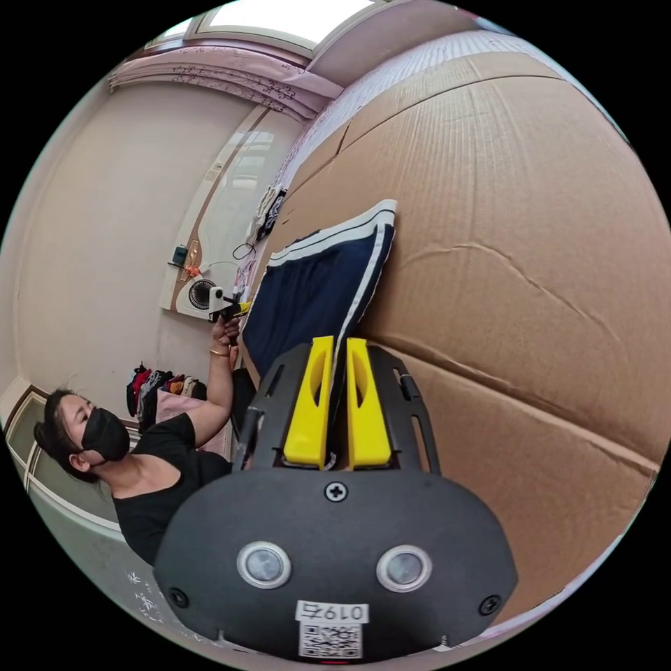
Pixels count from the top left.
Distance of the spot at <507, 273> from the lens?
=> 0.113 m
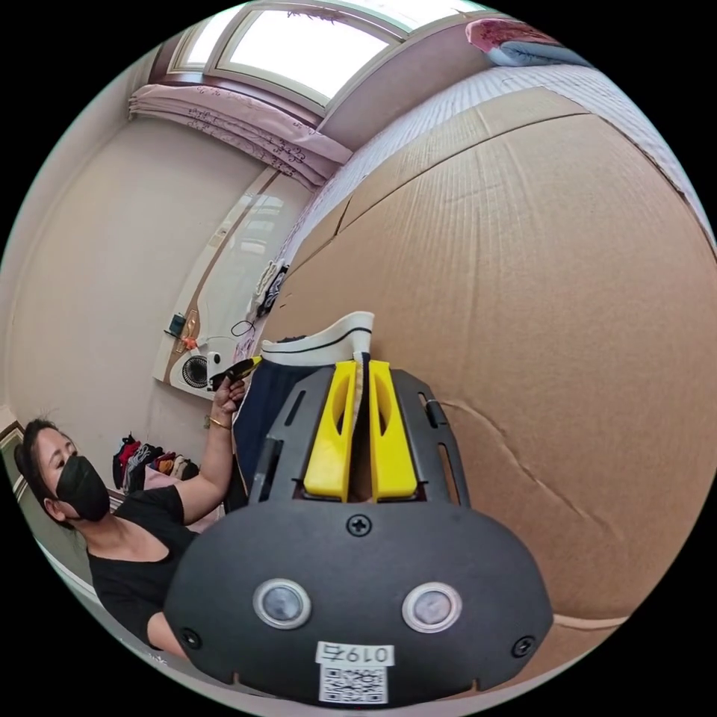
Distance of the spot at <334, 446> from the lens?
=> 0.072 m
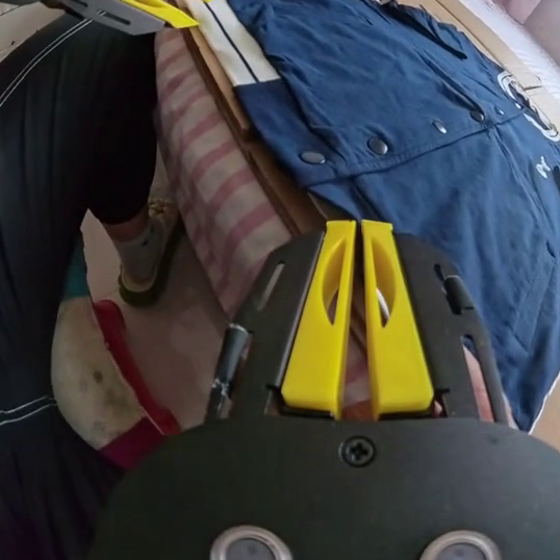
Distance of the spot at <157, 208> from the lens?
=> 0.761 m
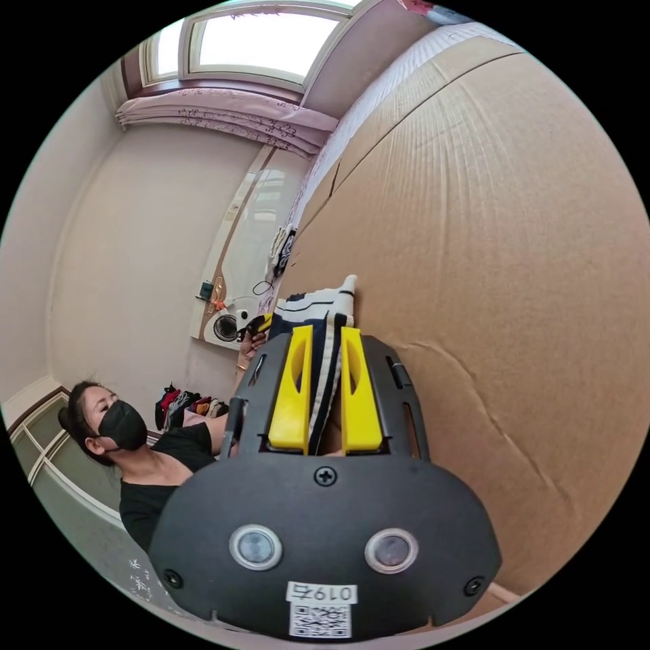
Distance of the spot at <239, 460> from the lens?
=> 0.045 m
